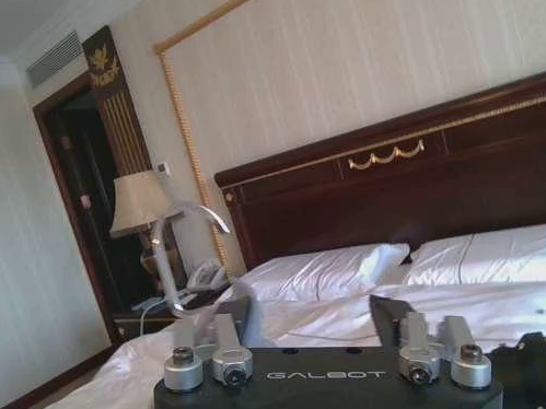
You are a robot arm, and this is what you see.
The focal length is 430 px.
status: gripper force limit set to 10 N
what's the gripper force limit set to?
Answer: The gripper force limit is set to 10 N.
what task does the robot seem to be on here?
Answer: Unclear, maybe handling the bedding
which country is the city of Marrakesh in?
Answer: Morocco
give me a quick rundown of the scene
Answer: It's a tilted view of what looks like a hotel room, with a bed in white linens against striped wallpaper. A nightstand with a lamp and a phone sits to the left of the bed, next to a dark doorway. Part of a black and silver gripper is visible along the bottom edge.
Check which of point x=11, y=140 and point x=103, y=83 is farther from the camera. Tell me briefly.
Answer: Point x=11, y=140, by depth.
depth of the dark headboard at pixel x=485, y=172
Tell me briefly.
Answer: About 1.65 metres.
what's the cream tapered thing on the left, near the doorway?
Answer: It's the shade of a table lamp.
